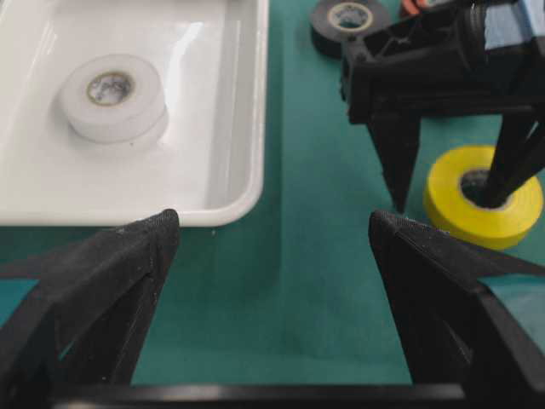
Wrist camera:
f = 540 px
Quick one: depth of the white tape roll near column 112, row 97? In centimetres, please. I'd estimate 42.0 centimetres.
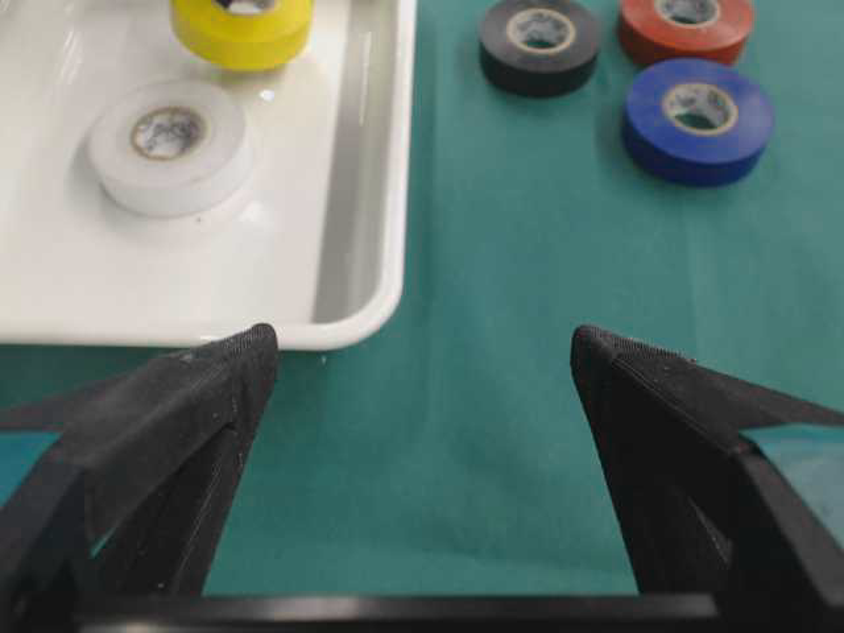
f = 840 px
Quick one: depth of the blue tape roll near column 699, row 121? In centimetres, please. I'd estimate 44.4 centimetres.
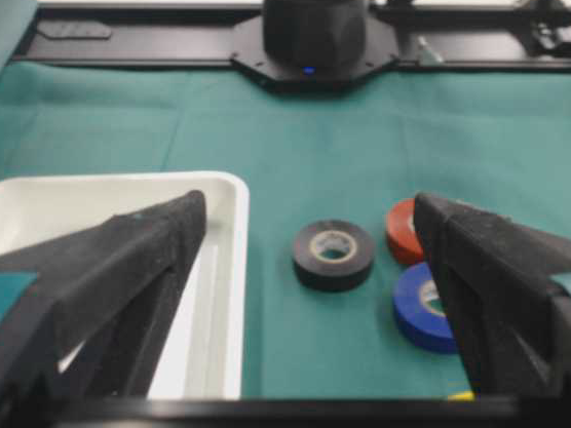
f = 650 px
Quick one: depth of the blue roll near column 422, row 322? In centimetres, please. I'd estimate 46.4 centimetres.
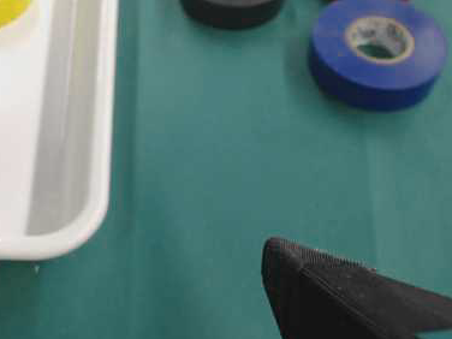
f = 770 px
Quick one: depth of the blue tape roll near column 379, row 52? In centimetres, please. I'd estimate 44.5 centimetres.
